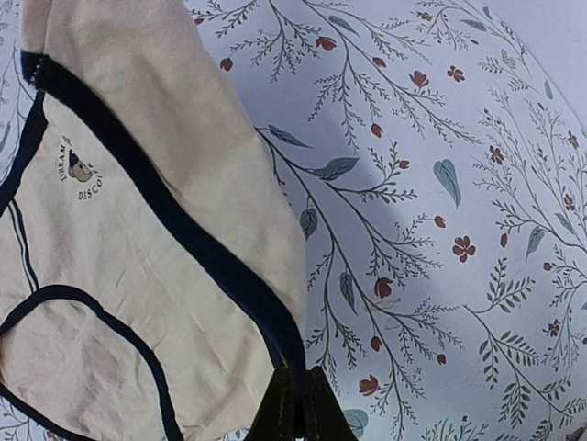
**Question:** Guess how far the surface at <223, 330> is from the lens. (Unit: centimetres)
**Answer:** The camera depth at the surface at <223, 330> is 14.8 cm.

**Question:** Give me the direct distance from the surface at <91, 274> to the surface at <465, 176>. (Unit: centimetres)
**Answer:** In the real scene, the surface at <91, 274> and the surface at <465, 176> are separated by 23.9 cm, point to point.

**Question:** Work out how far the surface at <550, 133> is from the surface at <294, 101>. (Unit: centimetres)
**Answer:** As the crow flies, the surface at <550, 133> to the surface at <294, 101> is 23.2 cm.

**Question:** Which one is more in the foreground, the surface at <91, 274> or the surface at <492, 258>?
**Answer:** Of the surface at <91, 274> and the surface at <492, 258>, the shallower in depth is the surface at <91, 274>.

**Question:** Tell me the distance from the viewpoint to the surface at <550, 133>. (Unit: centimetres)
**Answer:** Along the camera's viewing axis, the surface at <550, 133> is 20.9 cm out.

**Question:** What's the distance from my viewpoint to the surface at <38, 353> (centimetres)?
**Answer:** From where the picture was taken, the surface at <38, 353> is about 13.5 cm away.

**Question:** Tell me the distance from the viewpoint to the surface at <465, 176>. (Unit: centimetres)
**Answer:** From the lens, the surface at <465, 176> is about 18.7 cm away.

